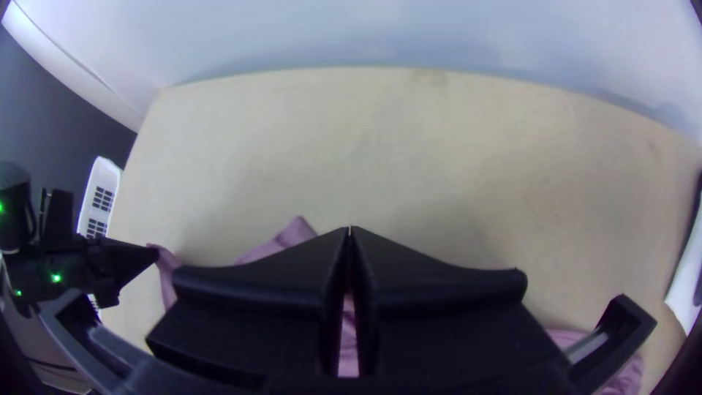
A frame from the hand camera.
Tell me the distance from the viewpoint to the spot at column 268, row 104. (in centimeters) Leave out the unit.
29.2
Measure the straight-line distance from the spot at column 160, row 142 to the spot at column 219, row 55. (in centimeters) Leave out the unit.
19.4
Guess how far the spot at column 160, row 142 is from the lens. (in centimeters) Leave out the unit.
36.0
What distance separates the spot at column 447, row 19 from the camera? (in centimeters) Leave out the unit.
21.0
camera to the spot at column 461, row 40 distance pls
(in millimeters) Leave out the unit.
230
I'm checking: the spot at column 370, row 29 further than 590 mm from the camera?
No
